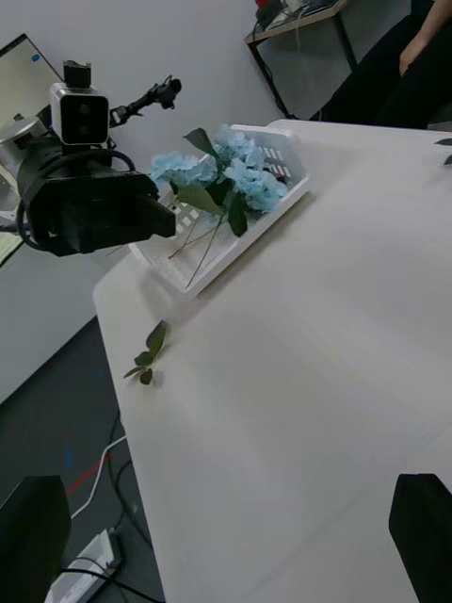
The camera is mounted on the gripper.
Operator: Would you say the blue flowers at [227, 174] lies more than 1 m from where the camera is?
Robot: no
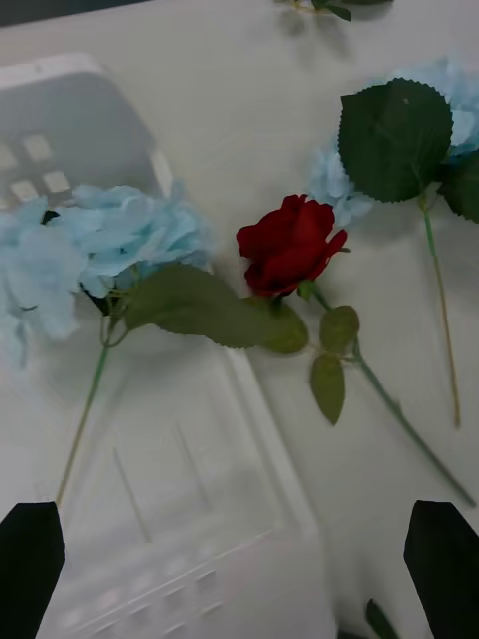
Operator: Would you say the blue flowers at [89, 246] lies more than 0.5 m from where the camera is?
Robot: no
